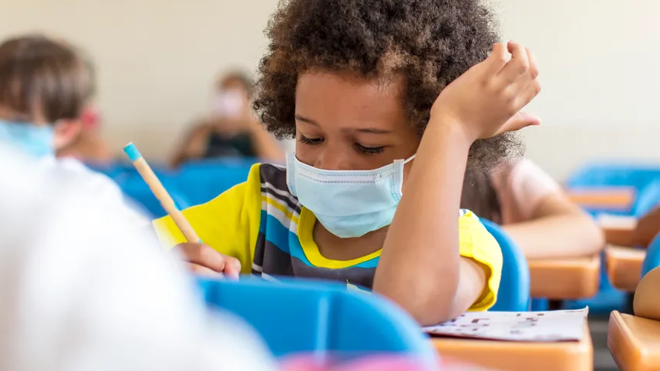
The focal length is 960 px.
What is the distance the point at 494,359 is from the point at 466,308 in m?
0.31

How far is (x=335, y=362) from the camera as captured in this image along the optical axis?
1.53 feet

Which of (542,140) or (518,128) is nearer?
(518,128)

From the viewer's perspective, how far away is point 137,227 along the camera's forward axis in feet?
1.22

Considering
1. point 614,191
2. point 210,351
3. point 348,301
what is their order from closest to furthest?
point 210,351, point 348,301, point 614,191

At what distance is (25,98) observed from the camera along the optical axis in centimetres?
223

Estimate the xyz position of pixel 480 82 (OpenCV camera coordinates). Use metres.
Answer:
(0.18, -0.12, 1.15)

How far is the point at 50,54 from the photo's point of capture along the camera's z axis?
7.65 ft

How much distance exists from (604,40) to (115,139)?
8.88 ft

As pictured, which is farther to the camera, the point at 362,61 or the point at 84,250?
the point at 362,61

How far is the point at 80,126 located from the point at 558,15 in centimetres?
319

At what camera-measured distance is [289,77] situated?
1.39m

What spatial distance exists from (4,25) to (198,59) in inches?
44.1

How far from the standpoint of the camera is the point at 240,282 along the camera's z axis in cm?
70

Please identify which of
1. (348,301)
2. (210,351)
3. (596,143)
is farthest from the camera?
(596,143)

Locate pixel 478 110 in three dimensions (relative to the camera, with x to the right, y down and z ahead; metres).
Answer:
(0.18, -0.09, 1.15)

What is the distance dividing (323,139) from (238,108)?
400cm

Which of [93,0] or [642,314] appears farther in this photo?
[93,0]

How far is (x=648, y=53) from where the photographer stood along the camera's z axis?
486 cm

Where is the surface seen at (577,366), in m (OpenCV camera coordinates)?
(0.22, 0.16, 0.87)

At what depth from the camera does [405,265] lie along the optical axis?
1106 mm

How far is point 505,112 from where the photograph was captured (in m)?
1.15

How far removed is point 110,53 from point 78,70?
10.3 feet
